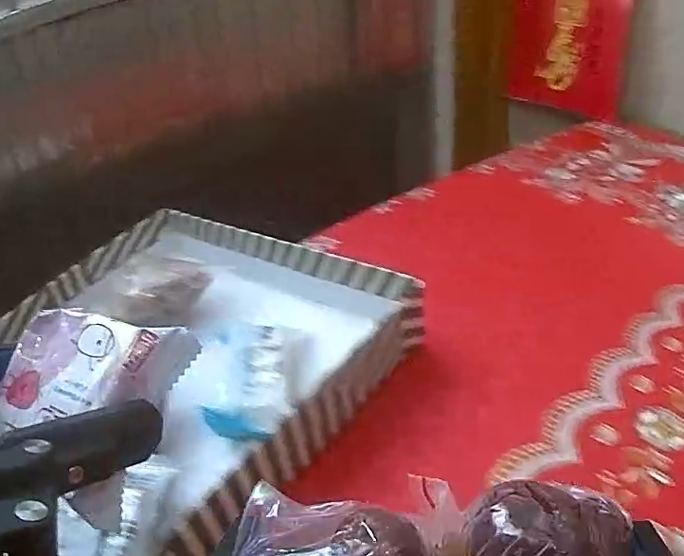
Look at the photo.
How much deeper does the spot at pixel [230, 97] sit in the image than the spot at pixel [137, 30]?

That's about 3.7 inches.

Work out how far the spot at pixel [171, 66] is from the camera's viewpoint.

Maybe 20.5 inches.

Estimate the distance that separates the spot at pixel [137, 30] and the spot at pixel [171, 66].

approx 2.1 inches

